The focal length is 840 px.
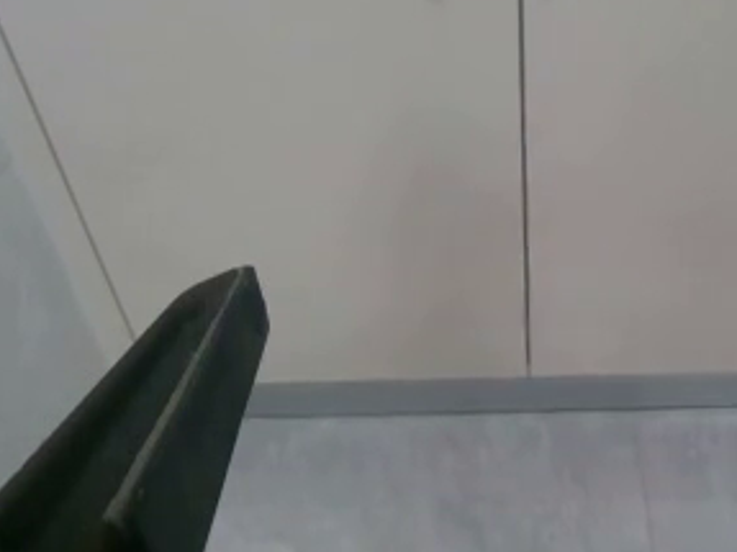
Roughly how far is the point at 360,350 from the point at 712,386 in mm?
419

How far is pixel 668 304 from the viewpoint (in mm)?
806

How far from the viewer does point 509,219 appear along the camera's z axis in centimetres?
76.1

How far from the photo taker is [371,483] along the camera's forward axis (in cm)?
94.7

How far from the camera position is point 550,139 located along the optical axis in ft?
2.308

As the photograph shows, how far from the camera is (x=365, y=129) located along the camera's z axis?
0.720 m

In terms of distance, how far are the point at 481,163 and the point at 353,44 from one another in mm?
146

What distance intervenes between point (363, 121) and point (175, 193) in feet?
0.610

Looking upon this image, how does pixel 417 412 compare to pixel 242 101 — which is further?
pixel 417 412

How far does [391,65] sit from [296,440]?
50.1 centimetres

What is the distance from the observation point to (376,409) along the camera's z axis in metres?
1.015

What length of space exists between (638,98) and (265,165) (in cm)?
32.2

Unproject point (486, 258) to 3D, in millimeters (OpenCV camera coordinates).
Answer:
(113, -17, 792)

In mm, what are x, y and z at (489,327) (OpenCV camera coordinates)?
(125, 53, 852)

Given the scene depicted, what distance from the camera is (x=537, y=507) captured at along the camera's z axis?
34.94 inches

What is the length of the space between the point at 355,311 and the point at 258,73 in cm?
26.3

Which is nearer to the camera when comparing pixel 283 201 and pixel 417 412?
pixel 283 201

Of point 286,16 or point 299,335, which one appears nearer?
point 286,16

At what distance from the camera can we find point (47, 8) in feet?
2.252

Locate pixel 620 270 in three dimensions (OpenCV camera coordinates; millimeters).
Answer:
(243, -6, 786)

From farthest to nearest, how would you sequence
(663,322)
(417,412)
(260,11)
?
(417,412), (663,322), (260,11)

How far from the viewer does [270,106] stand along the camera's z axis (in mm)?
717

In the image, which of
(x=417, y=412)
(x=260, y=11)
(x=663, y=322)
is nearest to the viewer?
(x=260, y=11)
